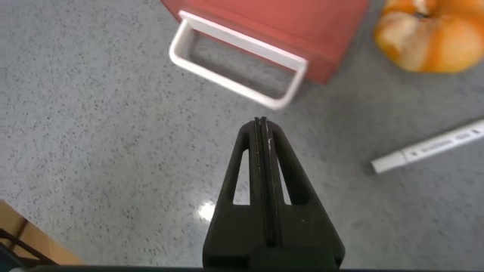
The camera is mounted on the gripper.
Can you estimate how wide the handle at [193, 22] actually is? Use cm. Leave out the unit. 5.5
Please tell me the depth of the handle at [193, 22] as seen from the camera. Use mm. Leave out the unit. 266
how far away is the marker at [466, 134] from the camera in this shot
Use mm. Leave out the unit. 243
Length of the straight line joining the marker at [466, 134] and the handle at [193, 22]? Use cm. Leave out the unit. 30.3
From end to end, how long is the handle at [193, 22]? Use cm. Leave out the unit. 14.9
